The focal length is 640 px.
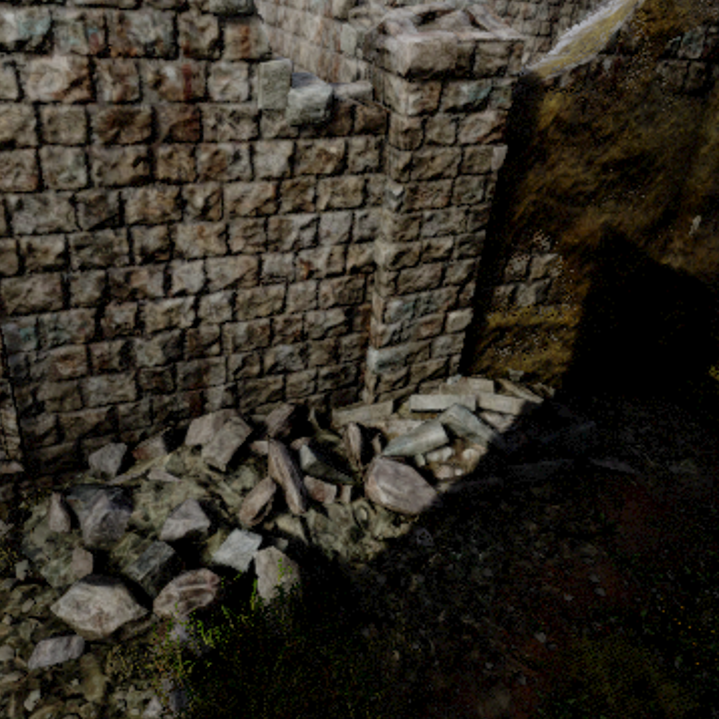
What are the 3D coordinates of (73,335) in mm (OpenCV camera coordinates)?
(-2991, -278, 6703)

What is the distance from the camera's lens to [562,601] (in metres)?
6.71

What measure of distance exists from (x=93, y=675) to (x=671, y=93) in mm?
8873

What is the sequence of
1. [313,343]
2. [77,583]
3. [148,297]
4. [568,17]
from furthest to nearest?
[568,17] > [313,343] > [148,297] > [77,583]

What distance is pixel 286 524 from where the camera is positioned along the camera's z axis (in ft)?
22.9

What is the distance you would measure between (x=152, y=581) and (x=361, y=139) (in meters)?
4.76

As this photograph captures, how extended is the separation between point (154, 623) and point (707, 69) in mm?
8788

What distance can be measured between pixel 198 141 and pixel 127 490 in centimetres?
382

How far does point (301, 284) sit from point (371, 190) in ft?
4.44

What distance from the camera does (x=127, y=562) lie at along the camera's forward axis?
6560 millimetres

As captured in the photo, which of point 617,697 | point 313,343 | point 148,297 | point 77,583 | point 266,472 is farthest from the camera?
point 313,343

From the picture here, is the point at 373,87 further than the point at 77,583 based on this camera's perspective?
Yes

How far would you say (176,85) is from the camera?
5.70m

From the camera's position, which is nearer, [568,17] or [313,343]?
[313,343]

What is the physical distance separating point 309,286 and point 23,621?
4.24 m

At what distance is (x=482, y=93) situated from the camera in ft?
21.4

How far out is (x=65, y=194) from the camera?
5.90m

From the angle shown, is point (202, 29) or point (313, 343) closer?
point (202, 29)

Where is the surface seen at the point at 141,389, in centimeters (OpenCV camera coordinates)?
(-247, 31, 735)

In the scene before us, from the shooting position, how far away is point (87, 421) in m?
7.32

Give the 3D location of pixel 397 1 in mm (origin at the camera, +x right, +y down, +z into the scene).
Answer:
(953, -9032, 15177)

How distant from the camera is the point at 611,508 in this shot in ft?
25.9

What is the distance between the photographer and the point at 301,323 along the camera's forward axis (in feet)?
25.2
